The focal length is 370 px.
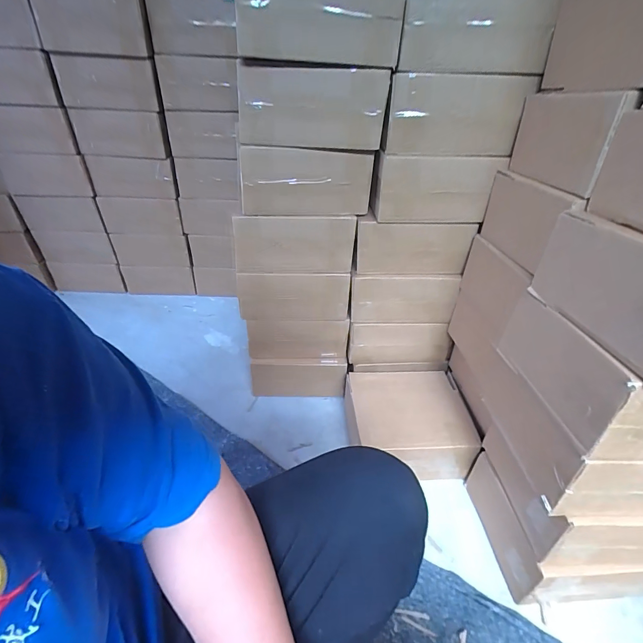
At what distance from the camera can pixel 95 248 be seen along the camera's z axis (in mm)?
1307

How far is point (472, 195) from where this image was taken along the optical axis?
70.4 cm

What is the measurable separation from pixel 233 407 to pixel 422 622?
2.029ft

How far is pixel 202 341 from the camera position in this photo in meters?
1.201

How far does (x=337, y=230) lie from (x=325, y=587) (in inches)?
23.91

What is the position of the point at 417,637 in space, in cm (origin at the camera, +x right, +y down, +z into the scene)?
(15.7, 51.9, 59.8)

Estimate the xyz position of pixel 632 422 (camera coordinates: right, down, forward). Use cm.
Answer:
(35.6, 11.6, 42.2)

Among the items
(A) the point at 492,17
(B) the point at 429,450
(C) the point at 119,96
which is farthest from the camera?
(C) the point at 119,96

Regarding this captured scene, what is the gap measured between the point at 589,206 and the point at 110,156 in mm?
1239

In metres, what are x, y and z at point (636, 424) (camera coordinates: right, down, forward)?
(0.363, 0.118, 0.424)

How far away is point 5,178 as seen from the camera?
120.0 cm

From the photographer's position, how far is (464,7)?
23.33 inches

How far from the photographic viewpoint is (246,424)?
96.2 cm

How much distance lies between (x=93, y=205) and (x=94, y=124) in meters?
0.248

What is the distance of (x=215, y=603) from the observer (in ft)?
0.913

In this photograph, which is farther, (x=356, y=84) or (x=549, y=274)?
(x=356, y=84)

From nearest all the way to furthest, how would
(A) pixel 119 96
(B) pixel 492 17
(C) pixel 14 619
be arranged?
(C) pixel 14 619 → (B) pixel 492 17 → (A) pixel 119 96

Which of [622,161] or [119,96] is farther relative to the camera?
[119,96]

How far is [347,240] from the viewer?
769 mm

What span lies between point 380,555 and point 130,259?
1312mm

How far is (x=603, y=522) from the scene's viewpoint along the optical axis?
1.735ft

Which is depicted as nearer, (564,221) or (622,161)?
(622,161)

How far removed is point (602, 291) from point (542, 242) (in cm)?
13.4
